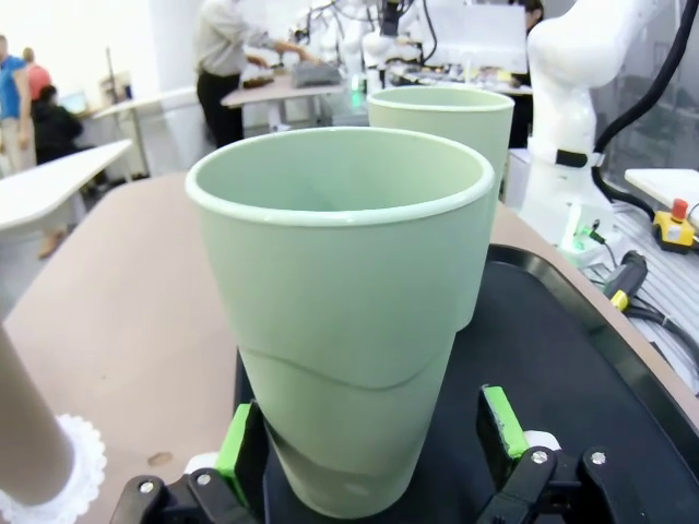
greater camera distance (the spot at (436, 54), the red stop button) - The spot at (436, 54)
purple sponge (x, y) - Not in view
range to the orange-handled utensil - Orange-handled utensil not visible
